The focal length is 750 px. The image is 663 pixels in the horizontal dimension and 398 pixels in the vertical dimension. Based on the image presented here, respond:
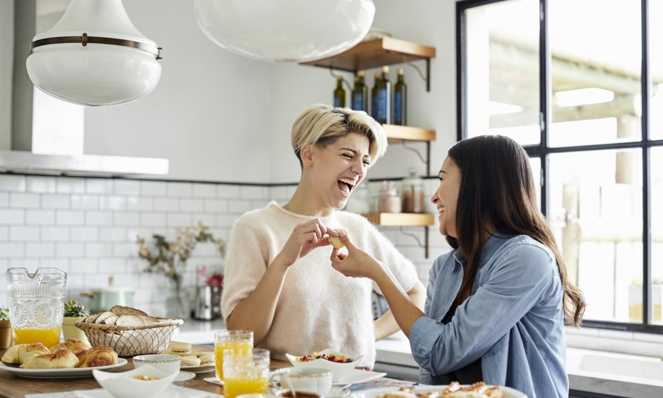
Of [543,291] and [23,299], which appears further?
[23,299]

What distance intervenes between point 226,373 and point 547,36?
3.06m

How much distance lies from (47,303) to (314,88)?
3.11 m

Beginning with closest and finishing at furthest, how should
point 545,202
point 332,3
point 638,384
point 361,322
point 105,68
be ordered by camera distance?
point 332,3, point 105,68, point 361,322, point 638,384, point 545,202

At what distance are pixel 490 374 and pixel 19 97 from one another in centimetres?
322

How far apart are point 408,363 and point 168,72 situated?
2.49 metres

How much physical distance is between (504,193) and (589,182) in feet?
6.93

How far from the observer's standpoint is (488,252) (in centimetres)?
198

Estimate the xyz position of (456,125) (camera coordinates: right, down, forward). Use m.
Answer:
(0.71, -0.42, 4.28)

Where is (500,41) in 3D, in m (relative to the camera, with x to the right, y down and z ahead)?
(0.95, -0.89, 4.24)

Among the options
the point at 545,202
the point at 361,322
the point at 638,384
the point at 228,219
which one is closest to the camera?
the point at 361,322

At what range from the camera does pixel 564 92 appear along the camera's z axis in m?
3.95

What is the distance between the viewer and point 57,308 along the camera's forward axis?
227cm

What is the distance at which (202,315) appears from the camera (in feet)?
15.7

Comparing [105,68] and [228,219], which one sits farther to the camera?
[228,219]

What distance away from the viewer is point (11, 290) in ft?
7.32

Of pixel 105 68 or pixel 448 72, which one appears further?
pixel 448 72

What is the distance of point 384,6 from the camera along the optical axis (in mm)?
4672

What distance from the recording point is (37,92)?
12.9 ft

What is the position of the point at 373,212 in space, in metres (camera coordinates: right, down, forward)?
(0.25, 0.08, 4.45)

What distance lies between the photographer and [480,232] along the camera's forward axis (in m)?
1.98

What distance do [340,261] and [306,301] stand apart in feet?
0.93

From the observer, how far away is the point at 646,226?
11.9 ft
